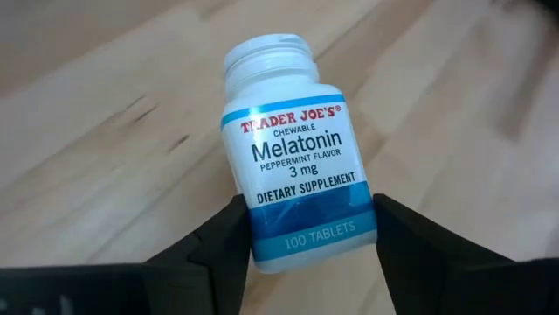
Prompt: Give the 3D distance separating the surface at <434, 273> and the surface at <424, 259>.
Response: 4 millimetres.

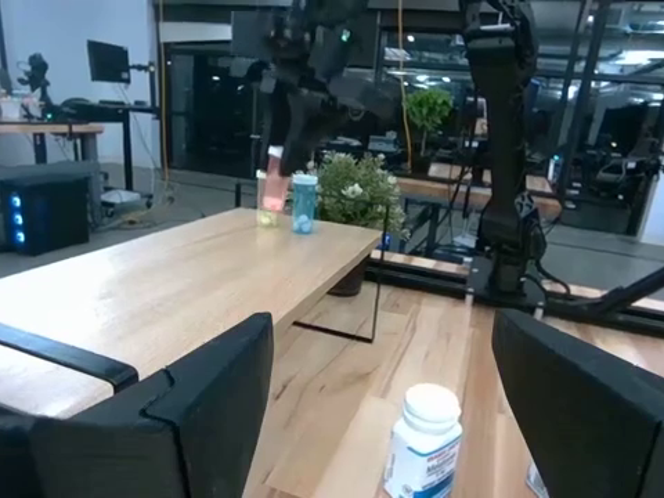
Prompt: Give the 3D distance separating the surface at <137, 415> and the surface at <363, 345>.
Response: 522 millimetres.

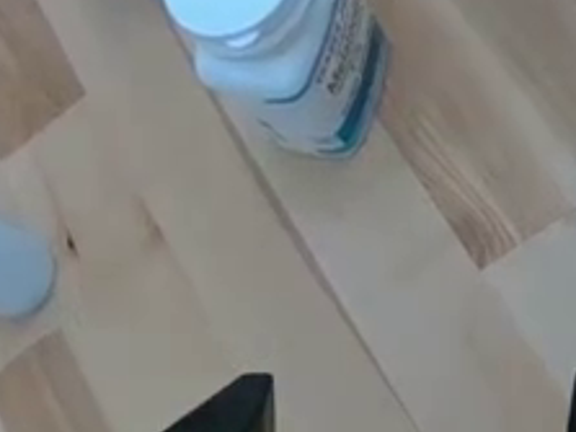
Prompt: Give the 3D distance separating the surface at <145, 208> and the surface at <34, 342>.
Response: 66 millimetres.

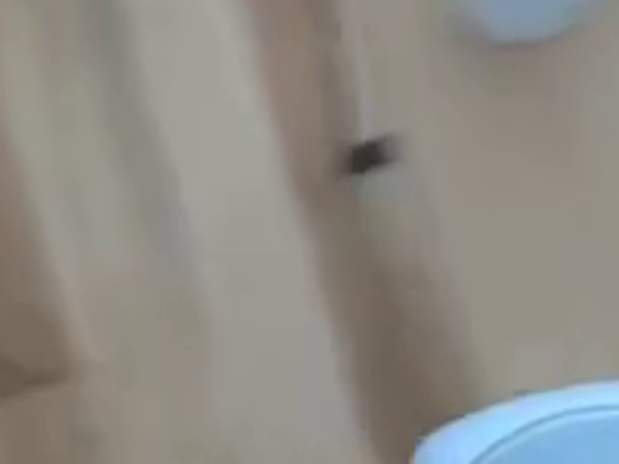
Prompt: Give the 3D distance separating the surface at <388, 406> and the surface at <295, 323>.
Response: 47 millimetres.

